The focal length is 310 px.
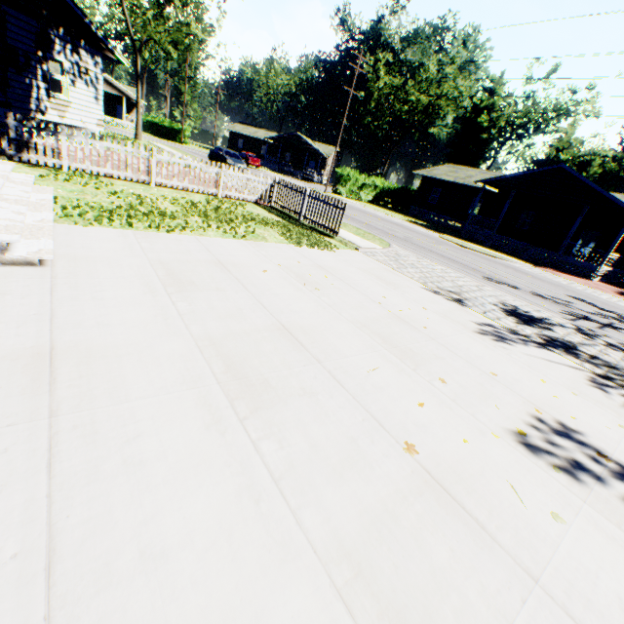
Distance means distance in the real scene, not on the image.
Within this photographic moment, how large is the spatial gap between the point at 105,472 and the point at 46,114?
18.8 m

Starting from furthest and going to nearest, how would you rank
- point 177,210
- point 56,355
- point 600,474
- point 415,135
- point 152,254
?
point 415,135
point 177,210
point 152,254
point 600,474
point 56,355

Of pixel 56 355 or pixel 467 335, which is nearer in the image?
pixel 56 355

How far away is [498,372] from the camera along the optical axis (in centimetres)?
480

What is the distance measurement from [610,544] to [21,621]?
3.87 m

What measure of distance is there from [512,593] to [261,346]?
2.94m

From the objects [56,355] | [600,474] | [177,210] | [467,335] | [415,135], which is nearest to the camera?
[56,355]

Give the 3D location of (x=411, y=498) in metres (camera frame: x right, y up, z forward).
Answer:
(0.77, -1.44, 2.41)

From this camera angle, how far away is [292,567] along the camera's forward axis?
5.90 feet

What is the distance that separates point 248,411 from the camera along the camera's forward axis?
278cm

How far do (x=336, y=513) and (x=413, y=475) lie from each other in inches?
32.5

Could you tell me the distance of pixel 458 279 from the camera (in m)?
10.2

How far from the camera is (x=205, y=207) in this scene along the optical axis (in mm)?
10344

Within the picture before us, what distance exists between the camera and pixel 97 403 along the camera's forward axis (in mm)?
2463

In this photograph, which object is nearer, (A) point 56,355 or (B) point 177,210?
(A) point 56,355

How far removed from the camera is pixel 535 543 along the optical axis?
2340 millimetres

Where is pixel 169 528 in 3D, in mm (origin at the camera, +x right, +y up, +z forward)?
(-832, -1264, 1817)

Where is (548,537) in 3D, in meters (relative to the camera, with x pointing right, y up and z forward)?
(1.83, -1.75, 2.41)

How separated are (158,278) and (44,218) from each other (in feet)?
8.11

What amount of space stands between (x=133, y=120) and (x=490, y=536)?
6755 cm

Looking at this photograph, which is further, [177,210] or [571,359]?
[177,210]

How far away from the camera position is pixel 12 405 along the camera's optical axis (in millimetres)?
2264

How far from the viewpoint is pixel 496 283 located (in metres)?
11.5
